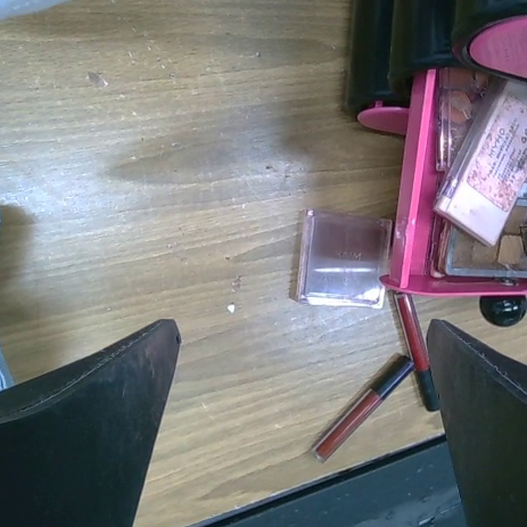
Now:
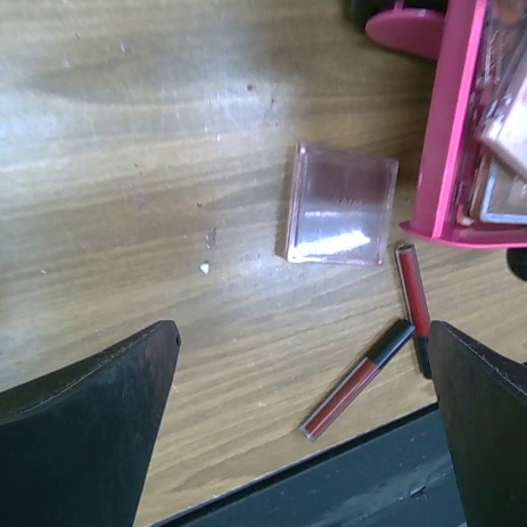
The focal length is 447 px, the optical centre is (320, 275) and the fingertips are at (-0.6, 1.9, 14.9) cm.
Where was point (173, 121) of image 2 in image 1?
[208, 194]
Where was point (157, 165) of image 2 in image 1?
[196, 228]
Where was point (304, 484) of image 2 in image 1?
[317, 504]
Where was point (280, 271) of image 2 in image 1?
[293, 311]
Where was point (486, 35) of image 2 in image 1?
[439, 131]
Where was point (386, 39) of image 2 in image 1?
[375, 126]
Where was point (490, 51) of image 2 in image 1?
[442, 143]
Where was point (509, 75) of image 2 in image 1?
[456, 162]
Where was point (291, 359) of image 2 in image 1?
[304, 387]
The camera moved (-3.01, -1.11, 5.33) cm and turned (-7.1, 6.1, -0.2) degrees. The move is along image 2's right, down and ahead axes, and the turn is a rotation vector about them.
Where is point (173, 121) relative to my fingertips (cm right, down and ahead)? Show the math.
Same point in image 1: (208, 194)
Lens distortion: small
With the camera's turn undone = (208, 194) rotated by (7.1, -6.1, 0.2) degrees = (152, 131)
Parallax in x = 152 - 173 = -21 px
Pixels from centre = 152 - 320 = -168 px
Depth = (focal length * move right - pixels from centre * move ahead) / parallax = (447 * (-3.01) - (-168) * 5.33) / (-21) = (-1345.47 - (-895.44)) / (-21) = -450.03 / (-21) = 21.4 cm
Right of the camera = (x - centre x) * depth / focal length = (173 - 320) * 21.4 / 447 = -7.0 cm
Down from the camera = (y - centre y) * depth / focal length = (121 - 275) * 21.4 / 447 = -7.4 cm
From the fingertips = (right, down, depth) - fingertips = (-7.0, -7.4, 21.4) - (-0.6, 1.9, 14.9) = (-6.4, -9.3, 6.5) cm
Between the fingers? no
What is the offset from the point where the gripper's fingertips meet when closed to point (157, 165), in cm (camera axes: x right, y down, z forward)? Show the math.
Same point in image 1: (196, 228)
Lens distortion: small
With the camera's turn undone = (196, 228) rotated by (7.1, -6.1, 0.2) degrees = (140, 168)
Parallax in x = 140 - 157 = -17 px
Pixels from centre = 140 - 320 = -180 px
Depth = (focal length * move right - pixels from centre * move ahead) / parallax = (447 * (-3.01) - (-180) * 5.33) / (-17) = (-1345.47 - (-959.4)) / (-17) = -386.07 / (-17) = 22.7 cm
Right of the camera = (x - centre x) * depth / focal length = (157 - 320) * 22.7 / 447 = -8.3 cm
Down from the camera = (y - centre y) * depth / focal length = (165 - 275) * 22.7 / 447 = -5.6 cm
From the fingertips = (right, down, depth) - fingertips = (-8.3, -5.6, 22.7) - (-0.6, 1.9, 14.9) = (-7.7, -7.5, 7.8) cm
Between the fingers? no
